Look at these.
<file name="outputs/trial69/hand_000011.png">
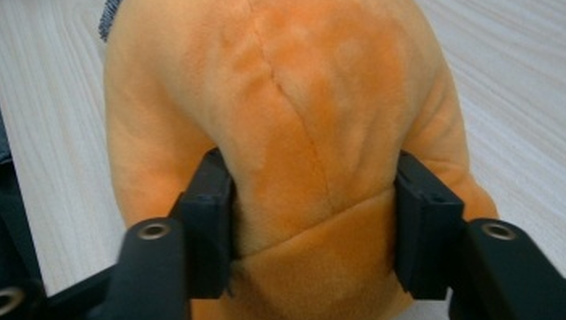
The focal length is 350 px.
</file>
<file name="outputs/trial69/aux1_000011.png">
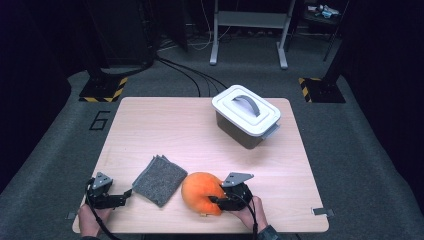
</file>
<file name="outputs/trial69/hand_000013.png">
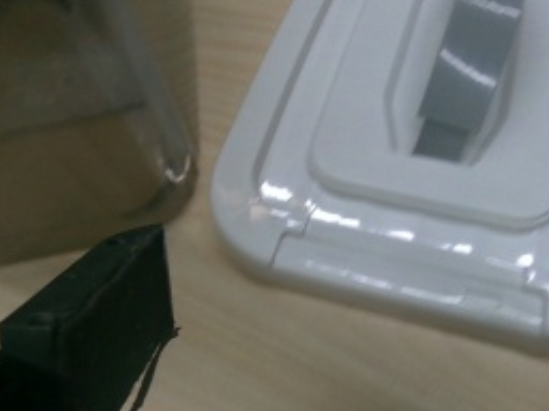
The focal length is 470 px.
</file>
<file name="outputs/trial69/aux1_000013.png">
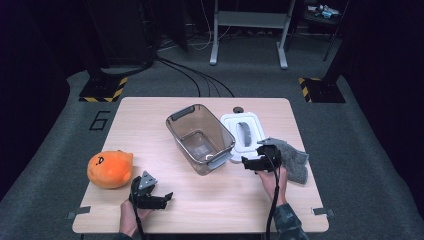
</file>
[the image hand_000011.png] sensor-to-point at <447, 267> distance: 76 mm
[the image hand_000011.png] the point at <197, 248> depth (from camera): 72 mm
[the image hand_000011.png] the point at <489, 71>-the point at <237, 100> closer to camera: the point at <237, 100>
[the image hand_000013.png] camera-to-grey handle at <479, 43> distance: 170 mm
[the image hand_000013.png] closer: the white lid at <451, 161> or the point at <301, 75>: the white lid at <451, 161>
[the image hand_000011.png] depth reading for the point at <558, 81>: 175 mm
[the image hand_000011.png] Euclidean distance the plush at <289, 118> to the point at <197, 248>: 33 mm
